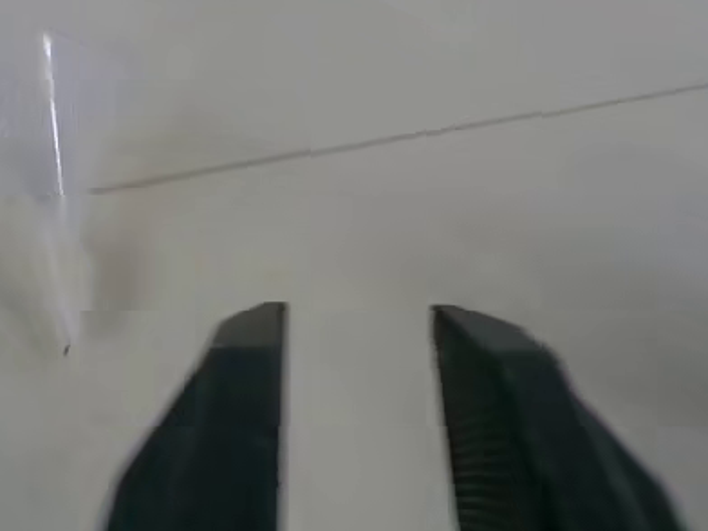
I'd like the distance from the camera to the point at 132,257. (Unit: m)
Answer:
0.180 m.
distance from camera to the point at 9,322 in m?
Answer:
0.161 m.
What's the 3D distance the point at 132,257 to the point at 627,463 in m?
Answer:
0.141 m.
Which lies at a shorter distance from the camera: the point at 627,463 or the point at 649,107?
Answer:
The point at 627,463.
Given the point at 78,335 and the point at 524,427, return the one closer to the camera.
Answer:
The point at 524,427.
